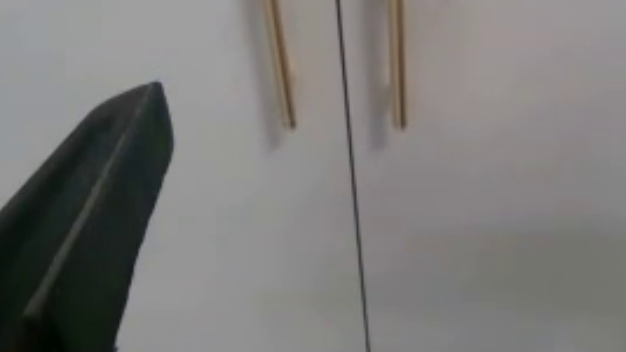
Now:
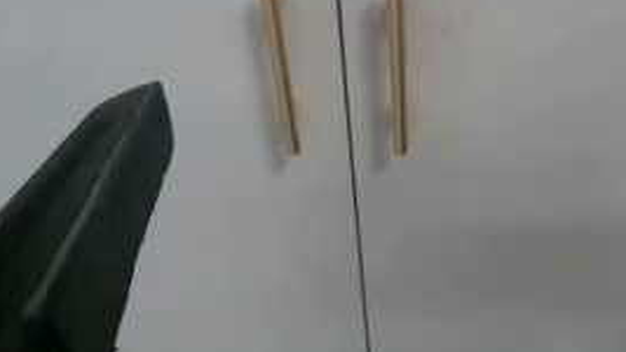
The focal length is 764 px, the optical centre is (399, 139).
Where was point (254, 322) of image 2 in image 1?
[250, 308]
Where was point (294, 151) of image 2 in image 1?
[290, 126]
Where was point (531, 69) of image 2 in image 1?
[533, 39]
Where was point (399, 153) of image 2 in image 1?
[398, 131]
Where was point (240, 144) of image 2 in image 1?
[235, 119]
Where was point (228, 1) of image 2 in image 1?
out of view
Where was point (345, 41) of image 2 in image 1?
[343, 9]
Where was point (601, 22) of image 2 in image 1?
out of view
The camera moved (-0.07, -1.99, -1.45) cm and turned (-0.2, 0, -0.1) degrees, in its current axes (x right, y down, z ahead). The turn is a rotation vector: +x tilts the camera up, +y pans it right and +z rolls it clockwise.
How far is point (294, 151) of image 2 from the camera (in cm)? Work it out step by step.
Match in image 1: (290, 126)
Lens distortion: small
Without the rotation = (290, 126) rotated by (0.2, 0, 0.1) degrees = (290, 123)
Parallax in y = 123 − 151 = -28 px
Pixels from centre = 123 − 139 = -16 px
Depth = (focal length × move down − pixels from centre × move ahead) ÷ parallax = (764 × (-1.99) − (-16) × (-1.45)) ÷ (-28) = (-1520.36 − 23.2) ÷ (-28) = -1543.56 ÷ (-28) = 55.1 cm
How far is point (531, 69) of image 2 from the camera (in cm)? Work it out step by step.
Match in image 1: (533, 39)
Lens distortion: small
Without the rotation = (533, 39) rotated by (0.2, 0, 0.1) degrees = (533, 37)
Parallax in y = 37 − 69 = -32 px
Pixels from centre = 37 − 139 = -102 px
Depth = (focal length × move down − pixels from centre × move ahead) ÷ parallax = (764 × (-1.99) − (-102) × (-1.45)) ÷ (-32) = (-1520.36 − 147.9) ÷ (-32) = -1668.26 ÷ (-32) = 52.1 cm
